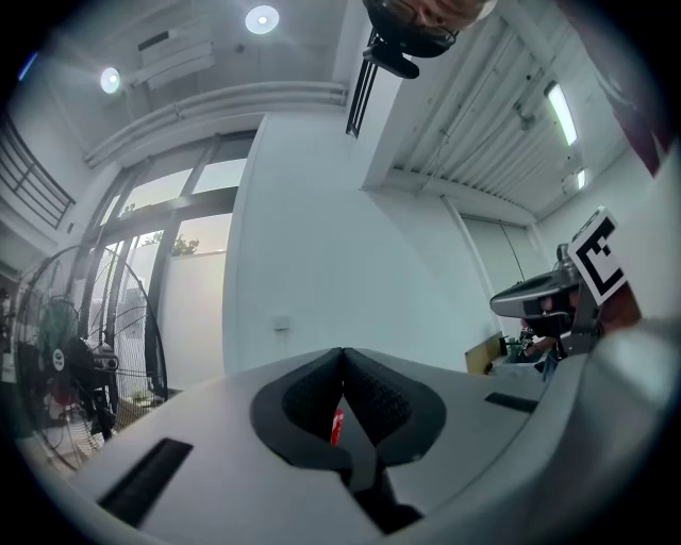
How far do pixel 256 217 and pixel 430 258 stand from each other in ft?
5.502

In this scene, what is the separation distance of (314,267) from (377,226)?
2.389 feet

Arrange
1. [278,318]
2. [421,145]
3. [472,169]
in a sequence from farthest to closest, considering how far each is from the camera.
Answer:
[472,169] → [421,145] → [278,318]

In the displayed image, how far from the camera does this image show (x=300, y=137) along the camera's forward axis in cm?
187.6

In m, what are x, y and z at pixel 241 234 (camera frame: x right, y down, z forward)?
(-0.831, -0.297, 1.220)

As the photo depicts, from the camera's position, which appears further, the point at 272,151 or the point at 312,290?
the point at 272,151

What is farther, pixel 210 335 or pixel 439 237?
pixel 439 237

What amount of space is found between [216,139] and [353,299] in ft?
13.050

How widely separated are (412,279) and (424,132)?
1590 millimetres

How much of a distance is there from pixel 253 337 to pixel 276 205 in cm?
113.9

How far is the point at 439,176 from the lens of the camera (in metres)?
1.876

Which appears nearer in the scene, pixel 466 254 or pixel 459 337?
pixel 459 337

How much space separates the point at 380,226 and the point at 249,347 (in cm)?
148.8

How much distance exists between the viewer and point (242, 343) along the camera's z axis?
0.955m

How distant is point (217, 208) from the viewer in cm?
165.0

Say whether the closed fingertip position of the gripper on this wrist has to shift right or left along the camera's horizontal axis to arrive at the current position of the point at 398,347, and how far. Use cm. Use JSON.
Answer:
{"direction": "right", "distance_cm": 44.1}

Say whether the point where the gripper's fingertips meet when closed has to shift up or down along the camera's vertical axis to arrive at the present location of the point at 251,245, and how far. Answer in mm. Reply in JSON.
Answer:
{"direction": "up", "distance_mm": 253}

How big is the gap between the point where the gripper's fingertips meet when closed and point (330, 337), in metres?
1.054

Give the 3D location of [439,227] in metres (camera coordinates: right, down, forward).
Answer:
(1.167, -0.494, 1.655)

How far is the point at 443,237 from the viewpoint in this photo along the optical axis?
160.1cm

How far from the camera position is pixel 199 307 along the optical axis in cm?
128.4

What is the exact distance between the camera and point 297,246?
1.271 m

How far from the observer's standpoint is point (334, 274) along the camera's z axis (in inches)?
48.75

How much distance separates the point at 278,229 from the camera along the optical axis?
129.7 cm

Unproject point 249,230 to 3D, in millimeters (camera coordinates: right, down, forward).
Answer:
(-767, -337, 1250)

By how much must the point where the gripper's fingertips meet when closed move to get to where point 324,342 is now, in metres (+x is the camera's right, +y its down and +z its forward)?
(-0.114, 0.451, 0.945)

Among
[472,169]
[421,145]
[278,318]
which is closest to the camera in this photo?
[278,318]
